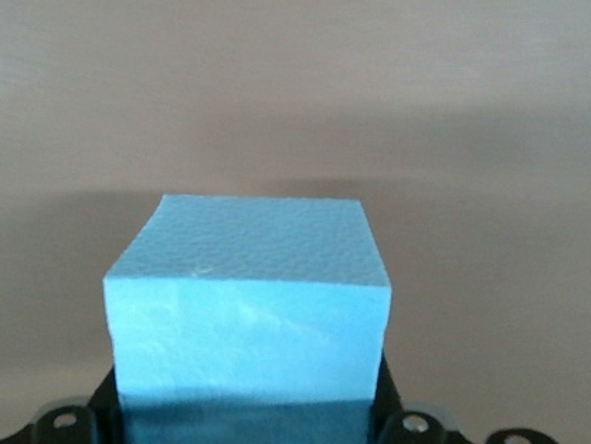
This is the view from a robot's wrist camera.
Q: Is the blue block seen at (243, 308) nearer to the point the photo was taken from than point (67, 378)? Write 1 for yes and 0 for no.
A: 1
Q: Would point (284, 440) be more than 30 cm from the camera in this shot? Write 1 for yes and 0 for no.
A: 0
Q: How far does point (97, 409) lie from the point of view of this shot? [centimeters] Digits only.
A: 12.4
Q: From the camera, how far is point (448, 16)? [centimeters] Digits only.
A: 25.6
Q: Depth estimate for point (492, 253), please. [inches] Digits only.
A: 11.3
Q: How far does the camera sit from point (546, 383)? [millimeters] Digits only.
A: 309
